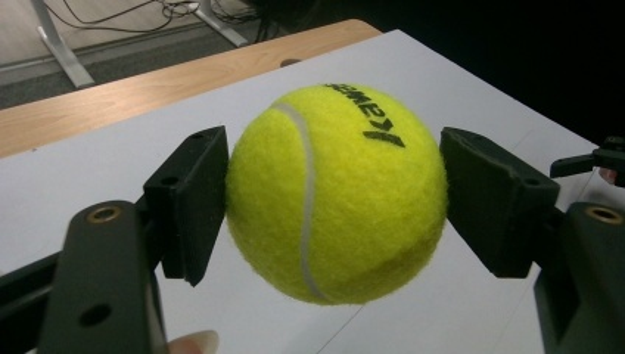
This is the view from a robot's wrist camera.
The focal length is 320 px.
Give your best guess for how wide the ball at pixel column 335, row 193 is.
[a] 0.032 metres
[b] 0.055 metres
b

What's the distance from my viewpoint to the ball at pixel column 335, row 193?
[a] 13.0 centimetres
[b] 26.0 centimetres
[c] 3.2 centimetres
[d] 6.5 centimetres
d

